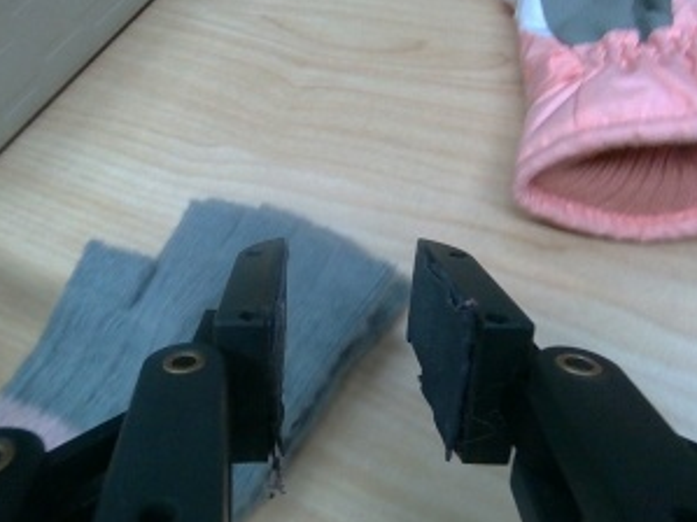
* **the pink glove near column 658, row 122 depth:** 6.2 inches
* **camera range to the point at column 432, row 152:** 8.7 inches
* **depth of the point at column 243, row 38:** 11.1 inches
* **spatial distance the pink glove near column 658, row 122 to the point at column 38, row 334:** 9.2 inches
